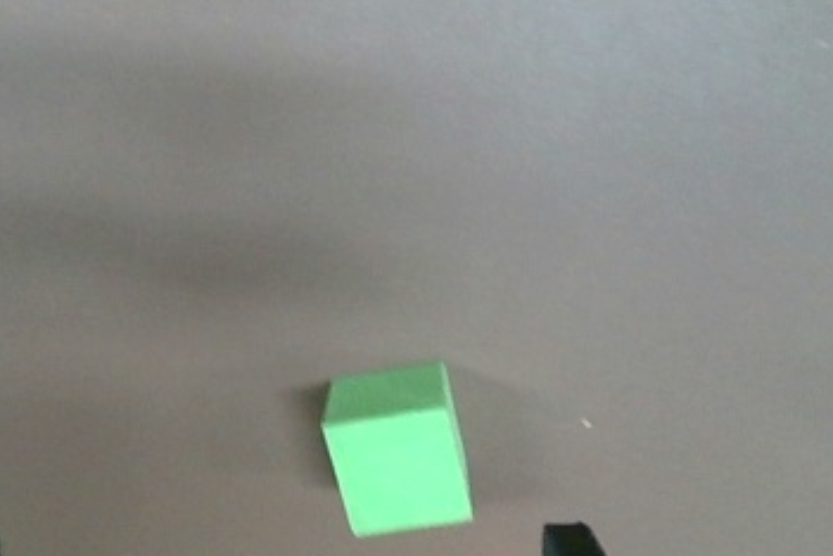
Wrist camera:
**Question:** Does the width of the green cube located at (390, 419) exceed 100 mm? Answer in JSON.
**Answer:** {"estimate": false}

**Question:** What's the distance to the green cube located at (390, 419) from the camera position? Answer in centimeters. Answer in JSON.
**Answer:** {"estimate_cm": 43.4}

